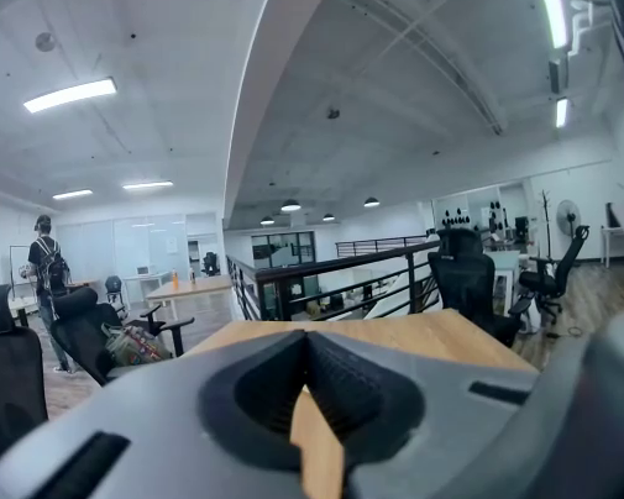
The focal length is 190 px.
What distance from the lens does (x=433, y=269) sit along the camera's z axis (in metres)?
1.178

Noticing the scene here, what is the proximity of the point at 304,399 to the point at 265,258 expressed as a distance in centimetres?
614.3

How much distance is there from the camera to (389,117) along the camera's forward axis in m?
3.192

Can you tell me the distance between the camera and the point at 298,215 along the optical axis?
6403 millimetres

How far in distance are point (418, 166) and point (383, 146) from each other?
1.975 meters

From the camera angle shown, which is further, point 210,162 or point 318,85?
point 210,162

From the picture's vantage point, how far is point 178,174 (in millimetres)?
4344

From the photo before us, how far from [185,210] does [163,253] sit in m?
1.329

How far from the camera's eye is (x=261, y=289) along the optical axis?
1.144 metres

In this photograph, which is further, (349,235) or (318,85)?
(349,235)

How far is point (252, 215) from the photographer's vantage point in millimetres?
6244

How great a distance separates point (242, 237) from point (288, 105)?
4785 millimetres

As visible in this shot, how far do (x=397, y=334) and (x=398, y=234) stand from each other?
5.938 metres

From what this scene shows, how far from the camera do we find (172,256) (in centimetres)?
424.1

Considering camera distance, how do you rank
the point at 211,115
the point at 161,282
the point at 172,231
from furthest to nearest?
1. the point at 172,231
2. the point at 161,282
3. the point at 211,115

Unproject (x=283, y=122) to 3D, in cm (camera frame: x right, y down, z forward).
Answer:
(-54.3, -242.8, 311.0)

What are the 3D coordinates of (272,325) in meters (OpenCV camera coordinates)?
(-0.206, 0.402, 0.937)

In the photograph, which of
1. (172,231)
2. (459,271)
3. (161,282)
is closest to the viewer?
(459,271)

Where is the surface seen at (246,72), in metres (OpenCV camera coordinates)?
(-0.364, -0.982, 0.752)

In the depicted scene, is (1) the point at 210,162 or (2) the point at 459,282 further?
(1) the point at 210,162

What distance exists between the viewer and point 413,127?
3.536m

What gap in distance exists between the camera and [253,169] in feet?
15.703

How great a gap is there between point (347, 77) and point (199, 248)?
18.630ft
